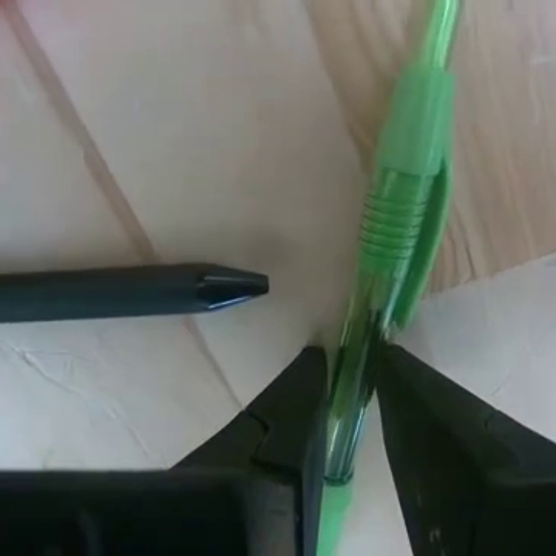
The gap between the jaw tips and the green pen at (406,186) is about 1.8 in.
